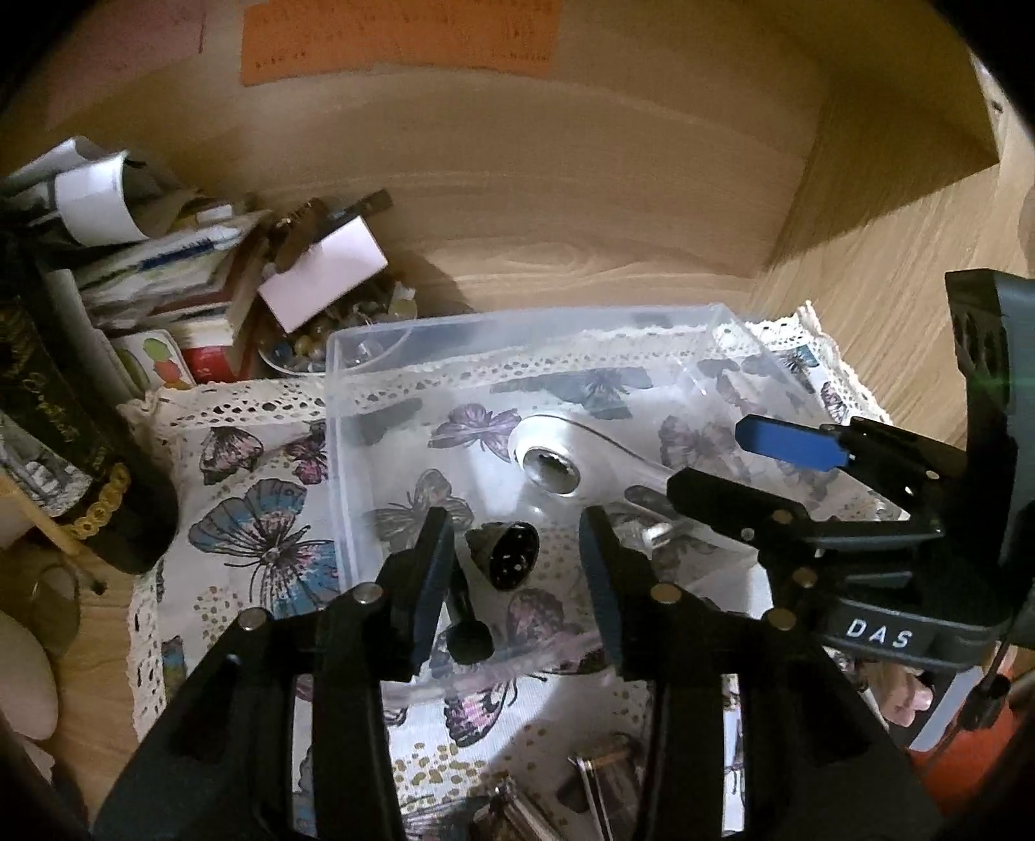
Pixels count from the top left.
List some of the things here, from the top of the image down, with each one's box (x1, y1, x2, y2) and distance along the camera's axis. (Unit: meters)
1. pink paper note: [259, 217, 387, 333], 0.191 m
2. clear plastic container: [326, 305, 841, 706], 0.242 m
3. butterfly print tablecloth: [129, 308, 888, 839], 0.184 m
4. book: [179, 310, 261, 383], 0.176 m
5. book: [164, 312, 241, 351], 0.152 m
6. black plastic spoon: [446, 562, 494, 665], 0.142 m

